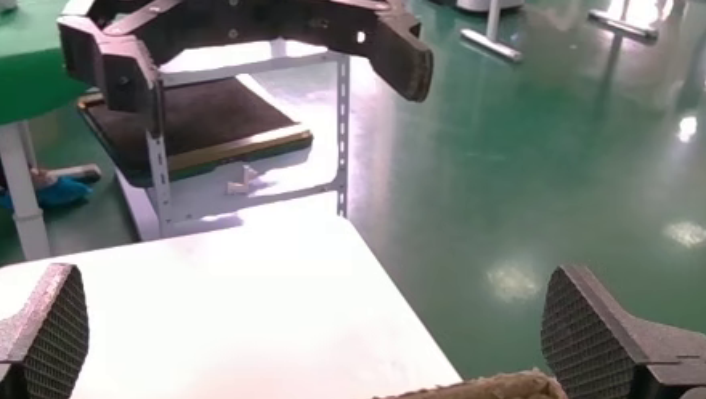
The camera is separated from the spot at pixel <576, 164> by 2.80 m.
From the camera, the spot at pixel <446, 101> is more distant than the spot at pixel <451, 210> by 0.85 m.
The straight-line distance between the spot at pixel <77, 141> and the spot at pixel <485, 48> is 2.24 m.
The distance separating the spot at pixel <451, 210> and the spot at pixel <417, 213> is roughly 0.12 m.
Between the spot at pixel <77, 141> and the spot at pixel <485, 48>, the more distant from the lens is the spot at pixel <485, 48>.
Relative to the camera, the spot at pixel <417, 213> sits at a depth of 2.46 m.
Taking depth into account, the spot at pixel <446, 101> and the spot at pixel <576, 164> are 0.75 m apart.
